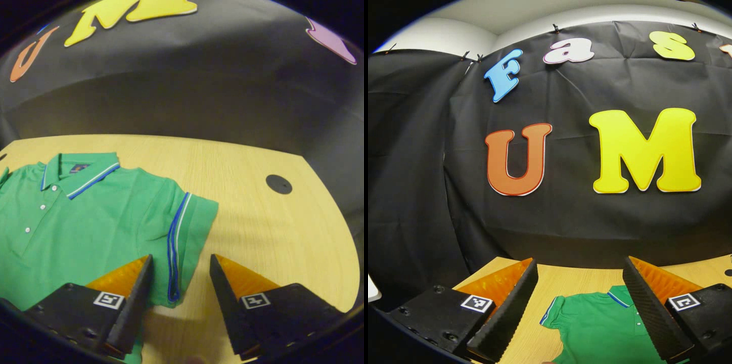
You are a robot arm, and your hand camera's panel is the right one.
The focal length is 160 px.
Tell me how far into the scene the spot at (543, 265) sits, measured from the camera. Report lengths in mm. ~554 mm
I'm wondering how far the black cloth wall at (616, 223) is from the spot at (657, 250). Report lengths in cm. ~19.1 cm
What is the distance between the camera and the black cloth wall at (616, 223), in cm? ~44.8 cm
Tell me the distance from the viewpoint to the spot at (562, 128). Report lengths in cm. ~50.0 cm
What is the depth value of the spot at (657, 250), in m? ~0.403 m
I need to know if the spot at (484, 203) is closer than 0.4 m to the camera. nope
